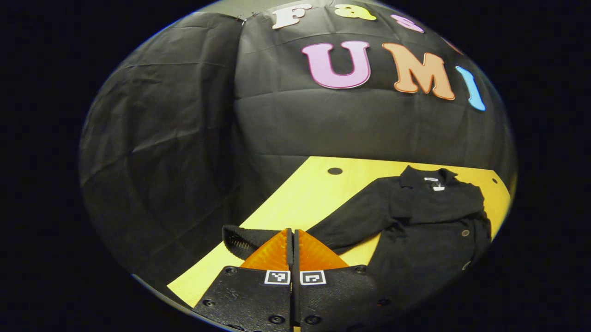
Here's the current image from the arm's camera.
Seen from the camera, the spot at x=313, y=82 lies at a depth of 52.4 cm.
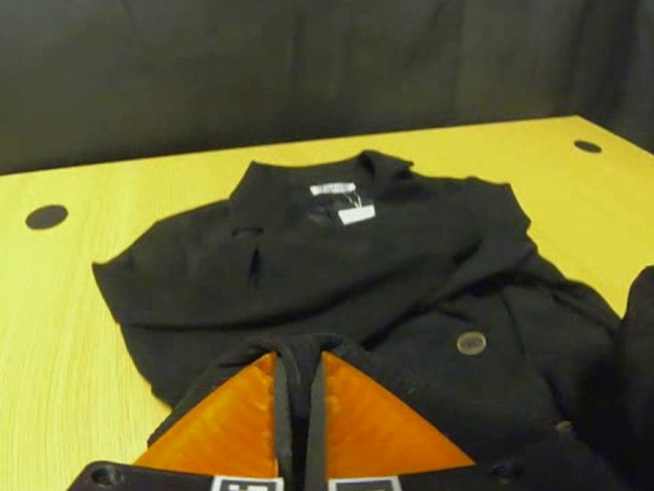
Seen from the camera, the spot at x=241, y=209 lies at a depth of 43.4 cm.
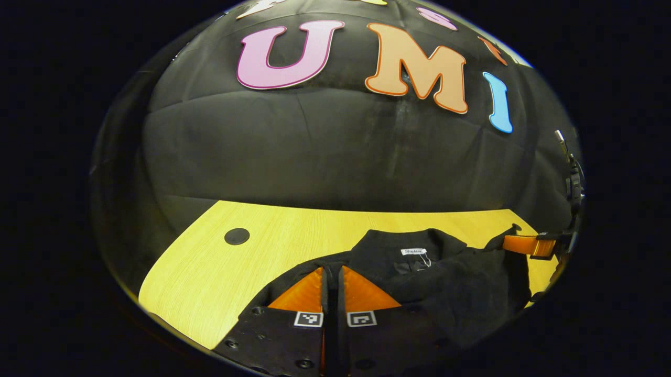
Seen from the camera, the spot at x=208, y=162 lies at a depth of 35.0 cm.
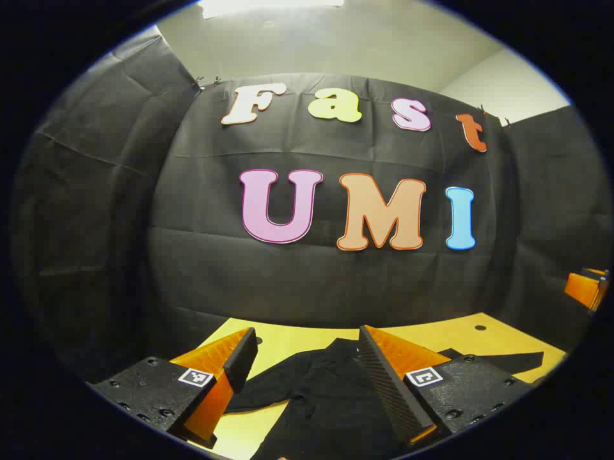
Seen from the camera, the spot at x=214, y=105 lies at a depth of 73.6 cm.
